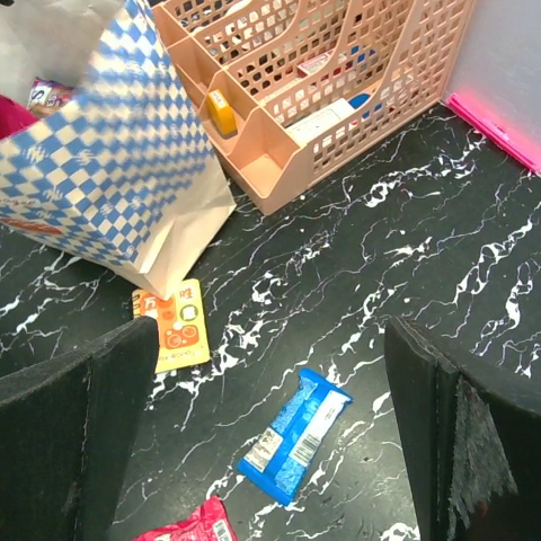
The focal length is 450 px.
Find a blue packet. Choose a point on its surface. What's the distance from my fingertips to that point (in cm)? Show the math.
Where the fingertips would meet: at (272, 324), depth ≈ 14.9 cm
Blue packet: at (276, 462), depth ≈ 44.2 cm
Ahead = object depth - fingertip depth = 44.2 - 14.9 = 29.3 cm
Right of the fingertips ≈ -1.1 cm
Down from the fingertips ≈ 17.1 cm
Straight-line distance = √(ahead² + right² + down²) = √(29.3² + (-1.1)² + 17.1²) = 33.9 cm
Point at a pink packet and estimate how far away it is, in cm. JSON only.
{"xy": [209, 524], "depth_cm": 43.0}
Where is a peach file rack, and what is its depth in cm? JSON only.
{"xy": [364, 38], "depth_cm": 55.1}
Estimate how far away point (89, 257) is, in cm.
48.0
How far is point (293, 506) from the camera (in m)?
0.441
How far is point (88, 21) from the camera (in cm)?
44.0
